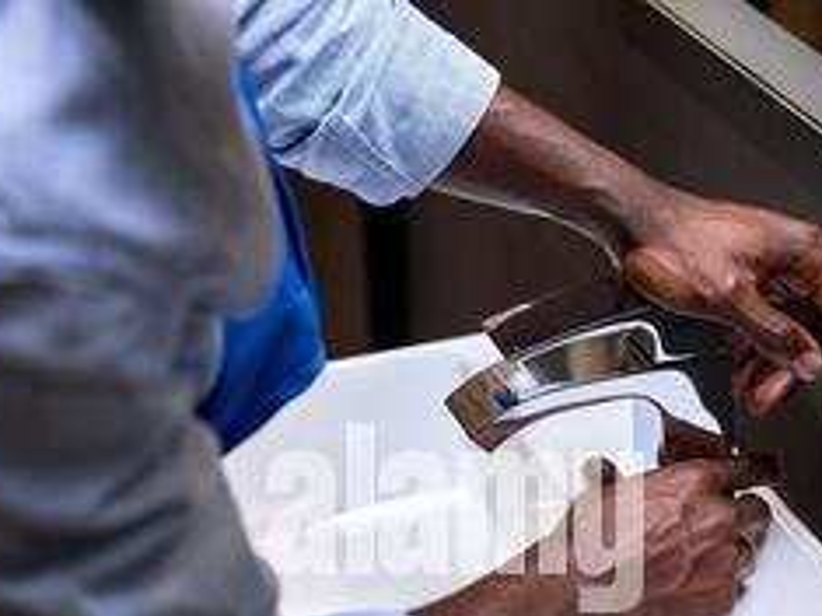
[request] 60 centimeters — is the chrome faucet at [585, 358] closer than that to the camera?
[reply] No
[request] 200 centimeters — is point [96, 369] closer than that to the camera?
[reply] Yes
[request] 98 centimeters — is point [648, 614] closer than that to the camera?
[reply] No
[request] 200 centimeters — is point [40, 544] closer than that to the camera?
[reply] Yes
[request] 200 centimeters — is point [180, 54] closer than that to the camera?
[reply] Yes
